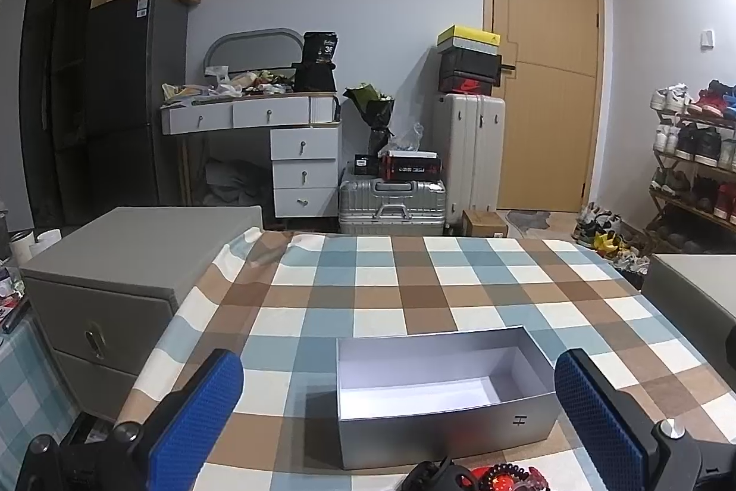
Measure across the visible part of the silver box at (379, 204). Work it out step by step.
Actual size ≈ 47.5 cm
Opposite edges: (338, 204), (445, 204)
Size in pixels = 445 − 338 = 107 px
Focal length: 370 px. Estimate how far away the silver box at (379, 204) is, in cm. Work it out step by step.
Depth = focal length × actual size / size in pixels = 370 × 47.5 / 107 = 164.3 cm
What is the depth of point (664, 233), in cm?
146.0
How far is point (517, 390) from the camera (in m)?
0.338
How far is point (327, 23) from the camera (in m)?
1.859
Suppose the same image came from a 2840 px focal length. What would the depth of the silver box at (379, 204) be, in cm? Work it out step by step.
Depth = focal length × actual size / size in pixels = 2840 × 47.5 / 107 = 1260.7 cm
